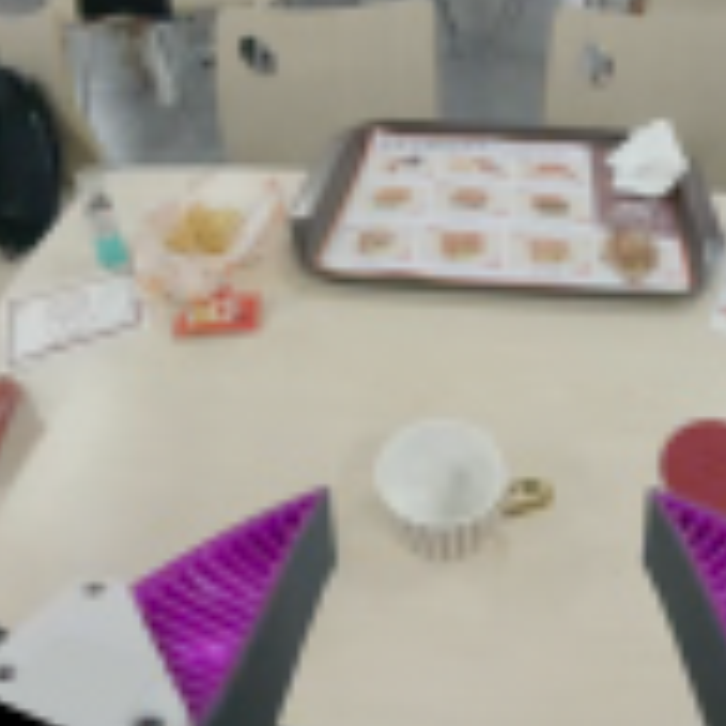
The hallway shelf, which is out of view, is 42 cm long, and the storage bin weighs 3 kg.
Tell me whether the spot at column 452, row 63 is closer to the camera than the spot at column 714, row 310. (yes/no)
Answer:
No.
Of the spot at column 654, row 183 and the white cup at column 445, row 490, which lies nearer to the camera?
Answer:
The white cup is in front.
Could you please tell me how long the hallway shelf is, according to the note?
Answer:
The hallway shelf is 42 cm long.
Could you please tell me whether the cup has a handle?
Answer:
Yes, the cup has a gold-coloured handle.
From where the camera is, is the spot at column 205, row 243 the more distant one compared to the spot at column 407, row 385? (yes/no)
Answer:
Yes.
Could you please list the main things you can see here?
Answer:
A cup, a tray, a red packet, a food container, a crumpled white item, a table and gripper fingers.
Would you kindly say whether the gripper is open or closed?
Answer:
It is open.
